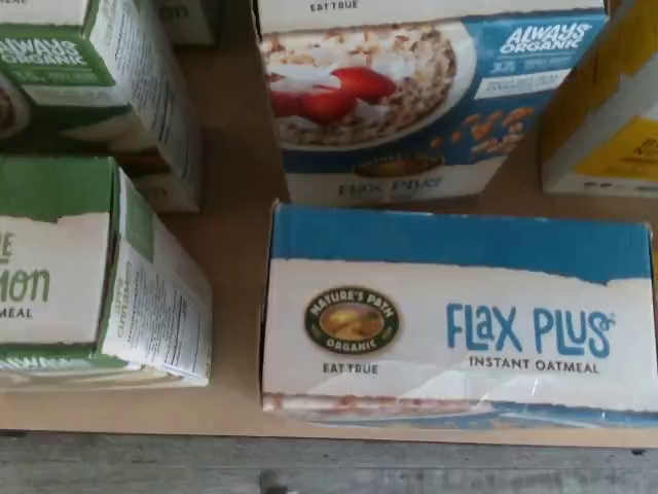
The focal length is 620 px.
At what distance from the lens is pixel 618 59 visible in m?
0.313

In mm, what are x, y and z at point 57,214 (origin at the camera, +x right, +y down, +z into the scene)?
(-89, -14, 198)

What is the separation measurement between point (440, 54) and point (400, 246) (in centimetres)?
8.3

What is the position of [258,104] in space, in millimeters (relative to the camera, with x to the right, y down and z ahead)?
(-54, -105, 424)

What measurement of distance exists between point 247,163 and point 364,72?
190 millimetres

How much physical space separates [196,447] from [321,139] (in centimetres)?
26.8

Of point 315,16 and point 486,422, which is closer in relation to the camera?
point 315,16

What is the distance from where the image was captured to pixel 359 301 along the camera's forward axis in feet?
0.629

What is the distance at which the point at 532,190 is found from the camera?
422 mm

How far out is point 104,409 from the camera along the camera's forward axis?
0.380 meters

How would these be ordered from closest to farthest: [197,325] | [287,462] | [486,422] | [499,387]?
[499,387] < [486,422] < [197,325] < [287,462]

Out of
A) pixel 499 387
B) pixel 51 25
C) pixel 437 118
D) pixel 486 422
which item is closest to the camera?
pixel 499 387

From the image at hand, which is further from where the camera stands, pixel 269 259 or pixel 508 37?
pixel 508 37

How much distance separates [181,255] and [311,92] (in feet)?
0.342

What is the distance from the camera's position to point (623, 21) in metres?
0.305

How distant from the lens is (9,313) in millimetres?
189

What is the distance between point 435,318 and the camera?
190 millimetres

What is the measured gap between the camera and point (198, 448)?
0.453 metres

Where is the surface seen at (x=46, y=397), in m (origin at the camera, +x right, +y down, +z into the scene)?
(-0.177, 0.084, 0.379)

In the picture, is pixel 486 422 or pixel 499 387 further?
pixel 486 422

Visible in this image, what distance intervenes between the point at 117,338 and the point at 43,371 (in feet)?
0.103

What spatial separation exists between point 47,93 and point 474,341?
7.62 inches

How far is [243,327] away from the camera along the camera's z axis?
0.392 metres
